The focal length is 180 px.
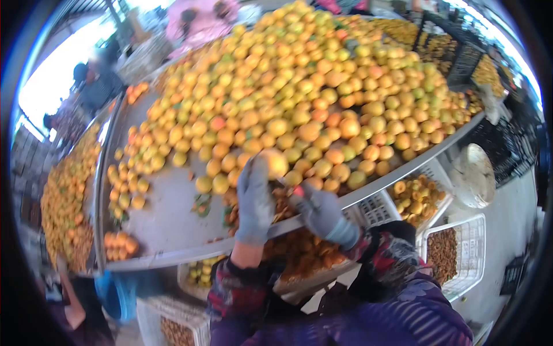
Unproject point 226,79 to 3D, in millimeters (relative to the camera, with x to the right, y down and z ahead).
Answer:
(-172, -281, 504)

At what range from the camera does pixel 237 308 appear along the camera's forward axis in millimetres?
226

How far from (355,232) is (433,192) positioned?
2.054 feet

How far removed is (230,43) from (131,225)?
28.32 inches

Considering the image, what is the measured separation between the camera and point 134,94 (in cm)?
71.4

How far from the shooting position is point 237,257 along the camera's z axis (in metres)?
0.254

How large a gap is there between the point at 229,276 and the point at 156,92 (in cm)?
92.9

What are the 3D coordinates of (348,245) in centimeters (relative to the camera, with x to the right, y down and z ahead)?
(12.0, 13.7, 27.1)

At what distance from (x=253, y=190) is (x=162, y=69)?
1035mm

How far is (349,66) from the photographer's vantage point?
483mm

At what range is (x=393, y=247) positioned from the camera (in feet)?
0.879

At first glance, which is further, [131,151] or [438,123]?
[131,151]

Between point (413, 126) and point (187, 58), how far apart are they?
1.066 m

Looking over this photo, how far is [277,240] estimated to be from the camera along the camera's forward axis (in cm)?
60.0

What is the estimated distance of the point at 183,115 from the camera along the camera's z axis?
1.650 ft

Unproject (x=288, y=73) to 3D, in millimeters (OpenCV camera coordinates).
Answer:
(25, -283, 490)

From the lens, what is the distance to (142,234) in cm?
41.5

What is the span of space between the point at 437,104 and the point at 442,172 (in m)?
0.322

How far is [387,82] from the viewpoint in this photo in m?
0.449
